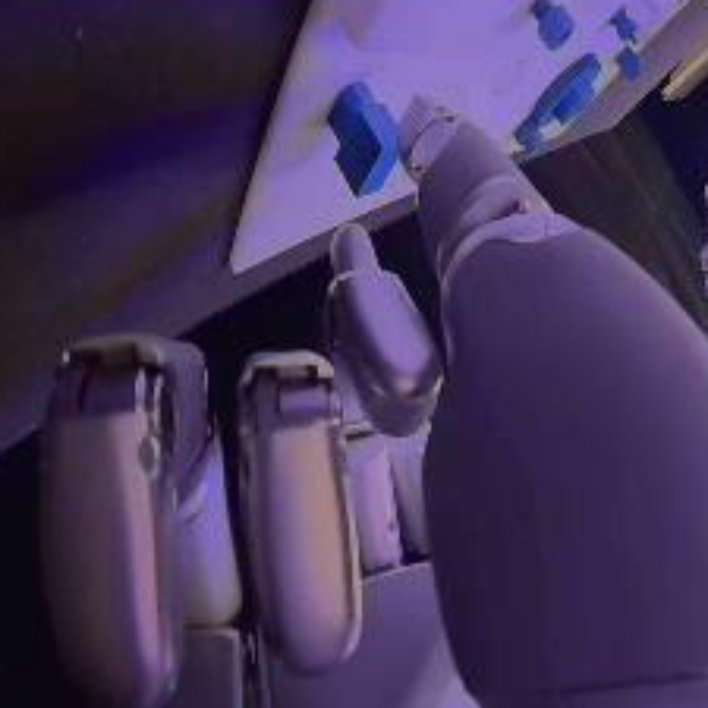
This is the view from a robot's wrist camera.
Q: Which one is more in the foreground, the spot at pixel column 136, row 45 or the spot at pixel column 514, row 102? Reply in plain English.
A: The spot at pixel column 136, row 45, by the look of it.
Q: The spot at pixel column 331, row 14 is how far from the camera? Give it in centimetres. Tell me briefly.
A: 10.1 cm from the camera.
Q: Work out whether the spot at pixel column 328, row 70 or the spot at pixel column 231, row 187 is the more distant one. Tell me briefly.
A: I'd go with the spot at pixel column 231, row 187.
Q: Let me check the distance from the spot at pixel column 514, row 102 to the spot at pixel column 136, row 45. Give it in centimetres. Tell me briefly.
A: About 22.9 cm apart.
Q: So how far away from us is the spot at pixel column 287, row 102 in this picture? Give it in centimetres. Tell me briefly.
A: It's roughly 12.4 cm from the lens.
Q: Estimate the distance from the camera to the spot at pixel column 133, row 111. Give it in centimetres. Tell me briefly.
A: Depth: 9.4 cm.
